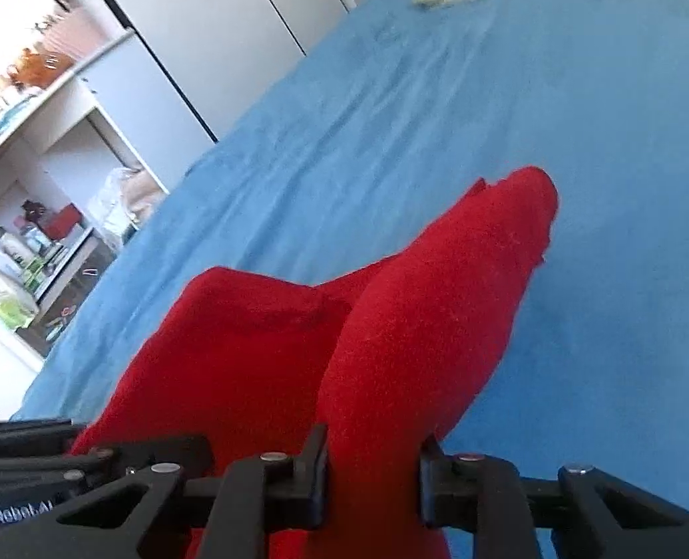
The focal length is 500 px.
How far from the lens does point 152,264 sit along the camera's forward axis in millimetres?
618

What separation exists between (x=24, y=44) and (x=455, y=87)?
3.427ft

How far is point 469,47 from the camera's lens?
656 millimetres

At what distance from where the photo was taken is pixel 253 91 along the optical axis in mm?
1244

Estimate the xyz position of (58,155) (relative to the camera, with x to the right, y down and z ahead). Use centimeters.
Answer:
(-75.2, -34.3, 112.9)

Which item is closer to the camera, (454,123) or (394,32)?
(454,123)

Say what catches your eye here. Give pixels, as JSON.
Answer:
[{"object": "red cloth", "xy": [427, 306]}]

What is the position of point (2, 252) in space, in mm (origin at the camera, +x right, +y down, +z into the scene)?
(-874, -90, 1051)

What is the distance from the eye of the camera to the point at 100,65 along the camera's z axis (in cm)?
85.9

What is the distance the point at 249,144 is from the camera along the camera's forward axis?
2.505ft

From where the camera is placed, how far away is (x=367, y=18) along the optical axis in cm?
107.2

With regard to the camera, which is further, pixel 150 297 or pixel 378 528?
pixel 150 297

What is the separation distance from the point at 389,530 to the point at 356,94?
699 mm

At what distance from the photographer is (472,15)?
77.9 centimetres

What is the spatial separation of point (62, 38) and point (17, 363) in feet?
2.671

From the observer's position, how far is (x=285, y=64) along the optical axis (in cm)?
135.5

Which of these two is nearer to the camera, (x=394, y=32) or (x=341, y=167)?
(x=341, y=167)

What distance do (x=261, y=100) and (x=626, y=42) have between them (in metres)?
0.674
